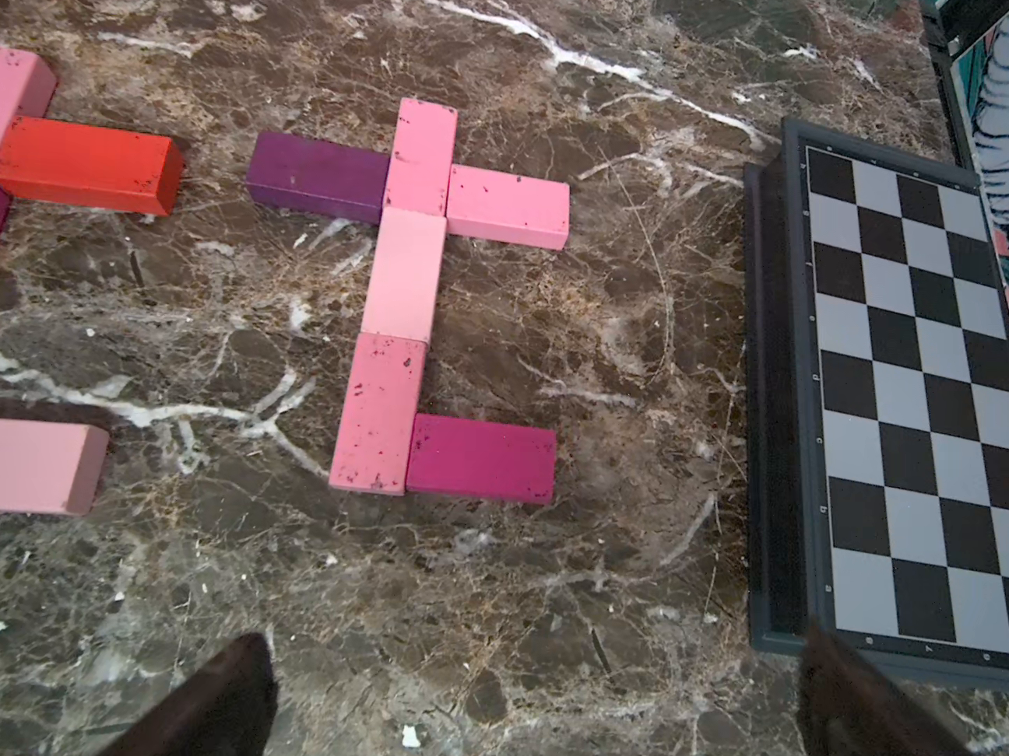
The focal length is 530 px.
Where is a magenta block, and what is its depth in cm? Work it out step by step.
Position in the image: (469, 457)
Endpoints: (410, 451), (554, 467)
Size in the image = √((554 - 410)² + (467 - 451)²) = 145 px
Actual size ≈ 6.0 cm
Depth = focal length · actual size / size in the image = 530 · 6.0 / 145 = 21.9 cm
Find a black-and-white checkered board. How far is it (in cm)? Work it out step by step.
Position in the image: (940, 574)
Endpoints: (891, 170), (951, 645)
Size in the image = √((951 - 891)² + (645 - 170)²) = 479 px
Actual size ≈ 22.0 cm
Depth = focal length · actual size / size in the image = 530 · 22.0 / 479 = 24.3 cm
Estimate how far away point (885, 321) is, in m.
0.26
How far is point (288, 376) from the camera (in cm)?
22.5
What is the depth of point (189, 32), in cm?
26.5
